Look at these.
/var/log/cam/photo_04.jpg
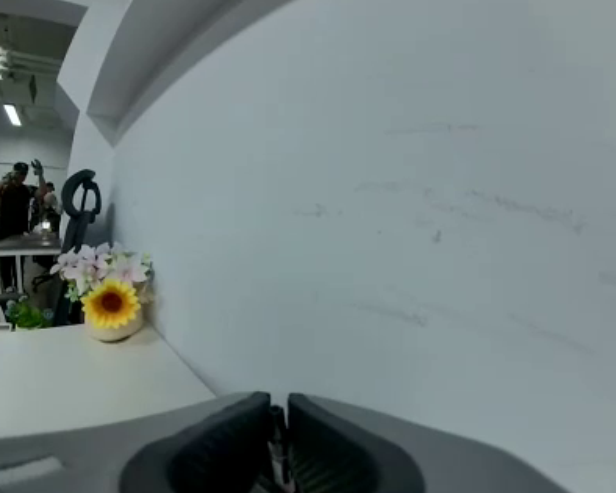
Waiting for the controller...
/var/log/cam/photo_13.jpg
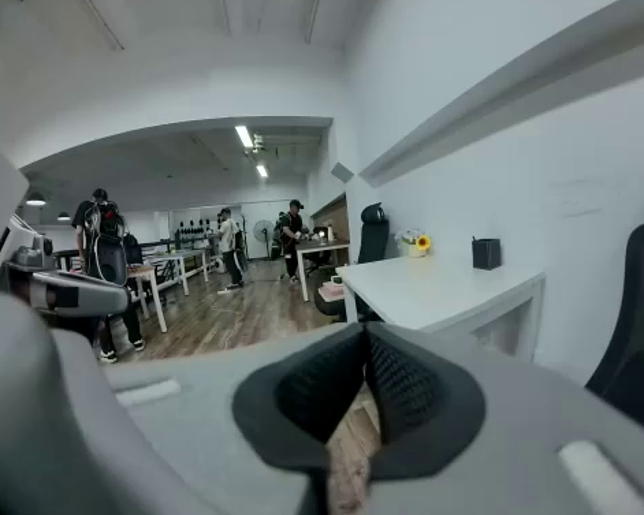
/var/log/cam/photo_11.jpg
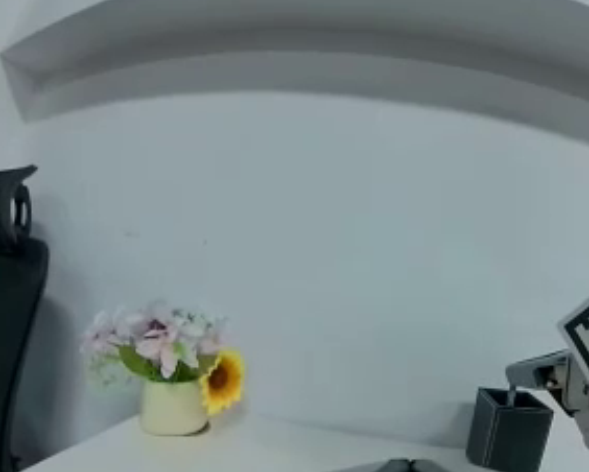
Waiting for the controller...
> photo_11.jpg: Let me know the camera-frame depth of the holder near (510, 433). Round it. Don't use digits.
Eleven inches.
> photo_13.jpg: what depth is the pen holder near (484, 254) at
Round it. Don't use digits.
Twenty-six inches.
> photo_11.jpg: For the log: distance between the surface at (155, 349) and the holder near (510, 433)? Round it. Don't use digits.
Nineteen inches.
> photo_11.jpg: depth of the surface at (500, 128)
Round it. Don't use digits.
Eighteen inches.
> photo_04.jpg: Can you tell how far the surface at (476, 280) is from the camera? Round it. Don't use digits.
Five inches.
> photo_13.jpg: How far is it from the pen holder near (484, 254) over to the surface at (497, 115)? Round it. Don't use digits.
Twenty-three inches.
